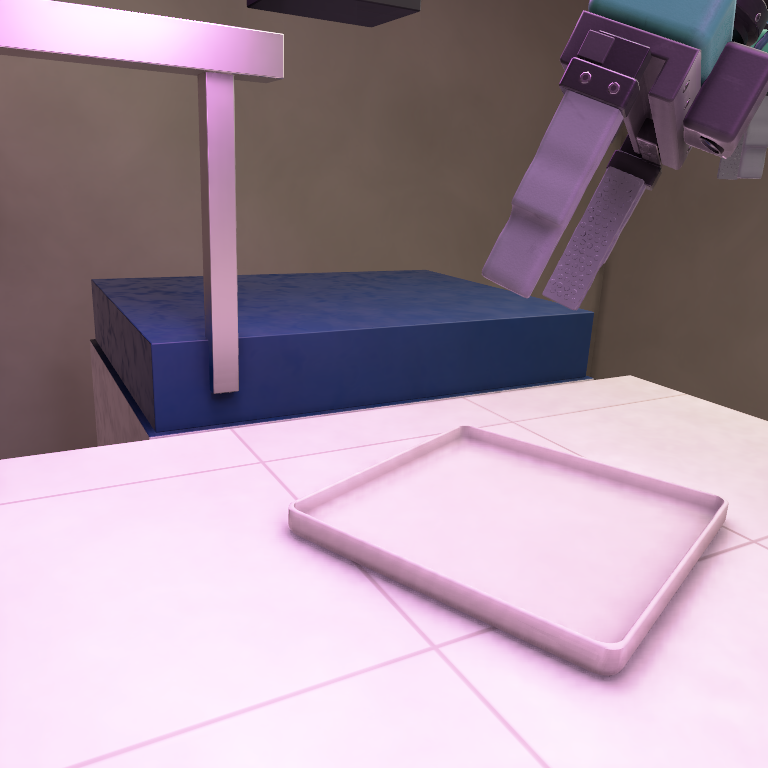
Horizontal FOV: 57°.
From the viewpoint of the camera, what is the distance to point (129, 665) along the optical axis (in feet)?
1.266

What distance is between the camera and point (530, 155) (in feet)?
8.748

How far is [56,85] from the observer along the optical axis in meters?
1.864

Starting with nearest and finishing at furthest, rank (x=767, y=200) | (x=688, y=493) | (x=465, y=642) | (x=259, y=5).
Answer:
(x=465, y=642) → (x=688, y=493) → (x=259, y=5) → (x=767, y=200)

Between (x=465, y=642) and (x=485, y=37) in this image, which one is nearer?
(x=465, y=642)

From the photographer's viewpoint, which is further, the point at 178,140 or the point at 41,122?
the point at 178,140

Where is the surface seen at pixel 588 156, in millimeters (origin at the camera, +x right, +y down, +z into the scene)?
(74, -82, 252)

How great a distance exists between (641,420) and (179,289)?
32.97 inches

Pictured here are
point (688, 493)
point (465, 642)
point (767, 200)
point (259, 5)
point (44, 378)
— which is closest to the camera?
point (465, 642)

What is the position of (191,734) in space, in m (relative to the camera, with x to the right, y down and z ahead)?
(-0.094, 0.170, 0.341)

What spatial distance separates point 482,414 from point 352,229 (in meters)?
1.679

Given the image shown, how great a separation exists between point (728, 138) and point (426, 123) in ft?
7.484

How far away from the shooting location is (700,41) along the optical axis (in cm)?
25.0

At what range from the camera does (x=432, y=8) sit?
2.316 meters

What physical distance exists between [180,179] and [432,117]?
35.49 inches

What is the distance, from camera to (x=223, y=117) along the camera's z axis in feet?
2.726

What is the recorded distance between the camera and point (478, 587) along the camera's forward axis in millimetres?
468

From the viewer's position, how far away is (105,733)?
33.9cm

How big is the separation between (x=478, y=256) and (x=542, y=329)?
1.540m

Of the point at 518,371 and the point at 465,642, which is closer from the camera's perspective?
the point at 465,642

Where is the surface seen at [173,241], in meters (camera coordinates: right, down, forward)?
(-0.636, -0.430, 2.117)

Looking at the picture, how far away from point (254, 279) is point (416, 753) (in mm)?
1195

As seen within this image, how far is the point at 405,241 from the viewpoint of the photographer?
2.504 m
